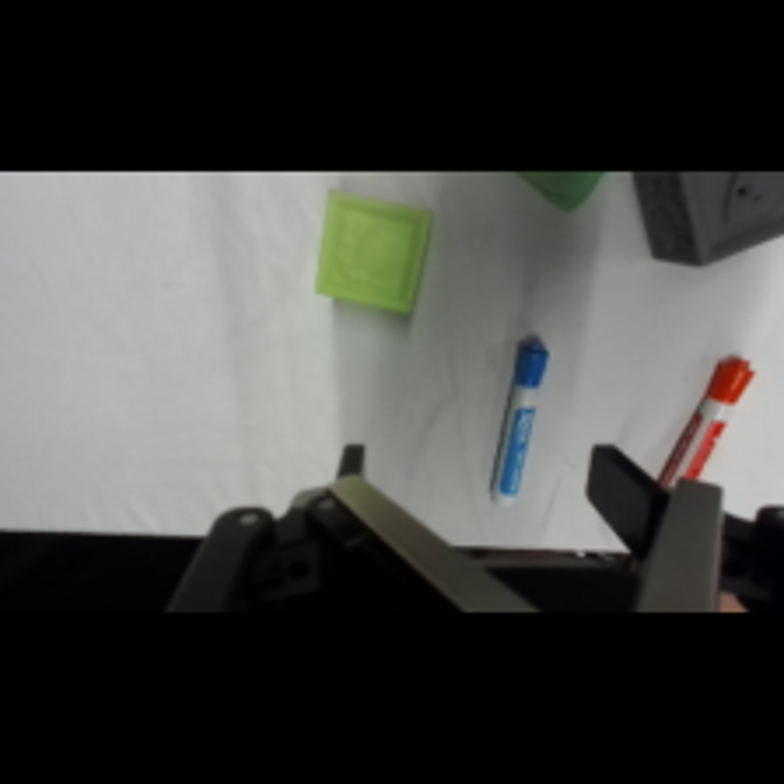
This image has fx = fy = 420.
Would you mind estimating how wide the lime-green cube at <372, 250> is? [inches]
about 2.1 inches

The red pen at <694, 446> to the lime-green cube at <372, 250>, how far? [inches]
about 10.2 inches

